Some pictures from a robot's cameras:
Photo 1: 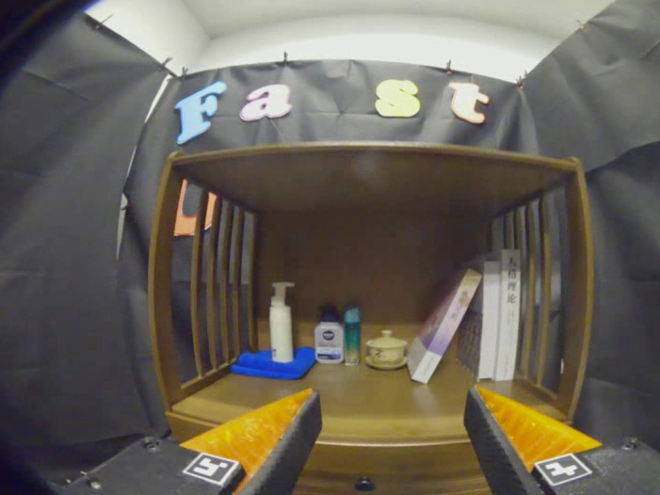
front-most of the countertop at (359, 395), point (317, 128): The countertop at (359, 395).
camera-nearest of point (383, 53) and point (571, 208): Point (571, 208).
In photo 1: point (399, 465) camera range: 10.1 in.
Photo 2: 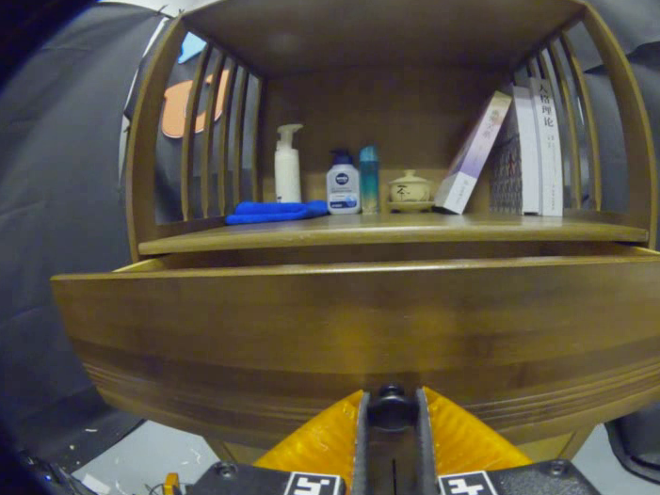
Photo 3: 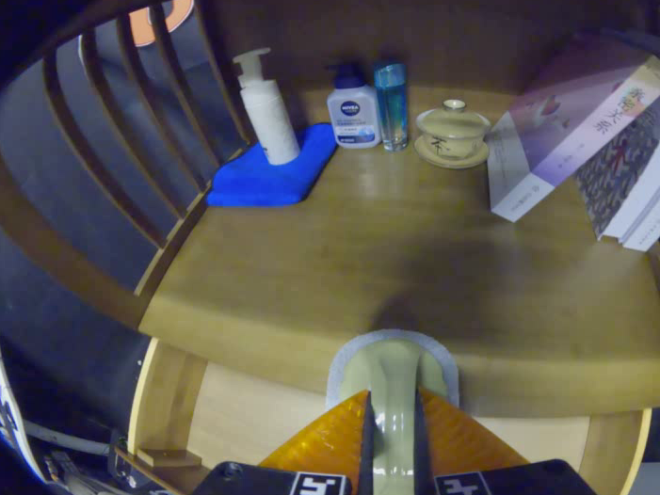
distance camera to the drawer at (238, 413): 11.9 in.
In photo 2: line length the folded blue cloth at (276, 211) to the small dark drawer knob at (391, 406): 15.6 in.
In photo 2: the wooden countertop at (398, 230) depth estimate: 9.5 in.
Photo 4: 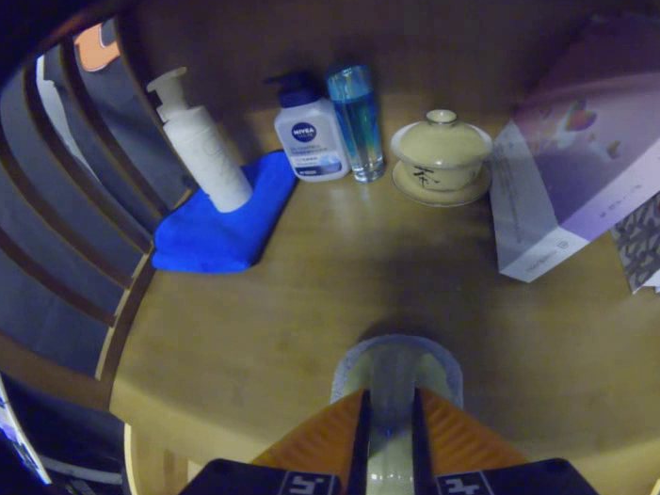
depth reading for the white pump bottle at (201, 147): 9.7 in.
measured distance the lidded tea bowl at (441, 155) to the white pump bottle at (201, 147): 8.1 in.
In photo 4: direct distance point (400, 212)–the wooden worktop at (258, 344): 6.7 in.
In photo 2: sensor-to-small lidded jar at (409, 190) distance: 18.8 in.
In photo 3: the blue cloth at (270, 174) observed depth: 13.8 in.
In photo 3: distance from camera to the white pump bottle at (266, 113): 12.6 in.
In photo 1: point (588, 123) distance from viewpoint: 27.8 in.
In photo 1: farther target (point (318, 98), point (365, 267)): Point (318, 98).
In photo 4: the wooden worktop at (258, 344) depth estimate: 8.2 in.
